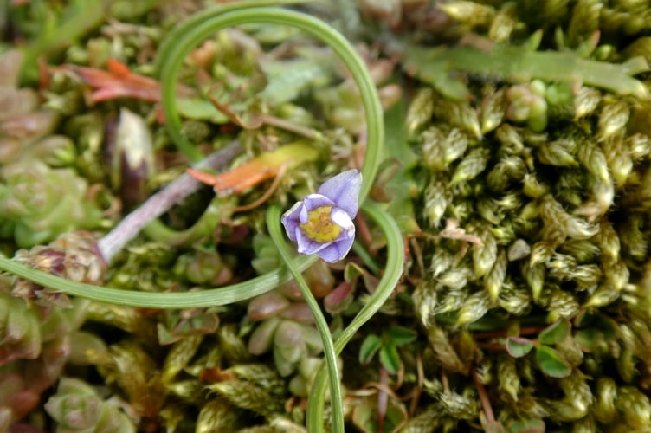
Question: Distance of the yellow flower center located at (x=321, y=225) from the lens, in cm? Number only.
Answer: 7.8

Question: Give me the depth of the flower petal located at (x=344, y=190). Give it in cm. Number only.
Answer: 7.5

